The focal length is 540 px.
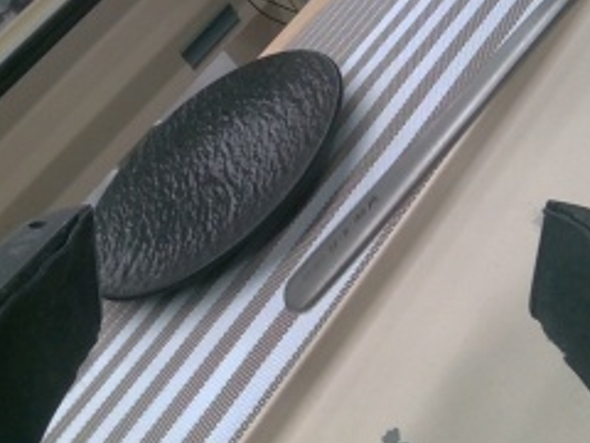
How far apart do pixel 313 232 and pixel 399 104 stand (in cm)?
9.0

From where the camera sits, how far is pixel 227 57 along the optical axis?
1.53m

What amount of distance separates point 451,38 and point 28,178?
1.24 meters

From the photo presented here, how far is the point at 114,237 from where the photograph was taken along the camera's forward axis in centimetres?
35.2

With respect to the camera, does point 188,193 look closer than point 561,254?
No

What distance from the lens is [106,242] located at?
349 millimetres

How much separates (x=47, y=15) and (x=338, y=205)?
97.2 cm

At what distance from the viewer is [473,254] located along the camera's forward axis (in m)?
0.20

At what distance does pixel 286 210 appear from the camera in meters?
0.29

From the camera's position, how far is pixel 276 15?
1581 mm

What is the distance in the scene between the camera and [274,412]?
19.6 centimetres

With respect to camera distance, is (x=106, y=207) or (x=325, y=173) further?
(x=106, y=207)

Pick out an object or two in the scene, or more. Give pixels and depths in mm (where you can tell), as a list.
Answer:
- utensil handle [372,227]
- mat [426,40]: 322 mm
- plate [220,168]: 350 mm

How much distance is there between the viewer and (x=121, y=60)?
4.442 feet

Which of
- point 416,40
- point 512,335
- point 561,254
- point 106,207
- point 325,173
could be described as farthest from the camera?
point 106,207

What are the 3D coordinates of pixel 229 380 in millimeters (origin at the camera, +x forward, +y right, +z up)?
(234, -29, -69)

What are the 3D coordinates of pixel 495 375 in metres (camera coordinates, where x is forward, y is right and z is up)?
(0.170, 0.061, -0.047)

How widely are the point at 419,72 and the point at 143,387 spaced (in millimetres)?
225
